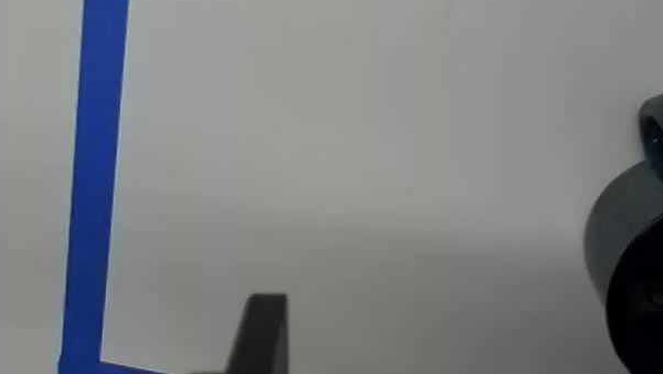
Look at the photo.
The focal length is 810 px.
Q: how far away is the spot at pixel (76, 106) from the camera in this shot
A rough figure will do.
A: 0.45 m.
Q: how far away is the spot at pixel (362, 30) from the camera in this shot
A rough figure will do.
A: 0.41 m.
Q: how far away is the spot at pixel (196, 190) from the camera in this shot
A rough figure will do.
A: 0.45 m.
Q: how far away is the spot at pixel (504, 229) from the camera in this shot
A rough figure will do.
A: 0.43 m.
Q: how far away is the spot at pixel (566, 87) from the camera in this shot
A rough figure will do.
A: 0.41 m.
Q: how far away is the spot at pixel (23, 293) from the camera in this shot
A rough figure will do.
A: 0.48 m.
